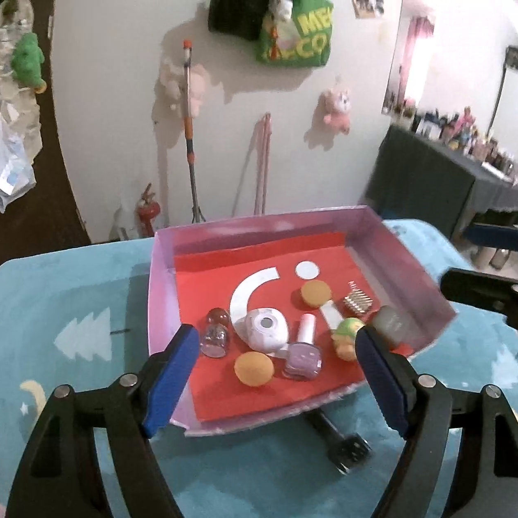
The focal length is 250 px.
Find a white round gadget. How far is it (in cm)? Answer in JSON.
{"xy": [268, 330], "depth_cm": 25.2}
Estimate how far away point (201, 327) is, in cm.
27.3
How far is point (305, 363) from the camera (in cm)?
23.2
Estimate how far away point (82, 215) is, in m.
1.111
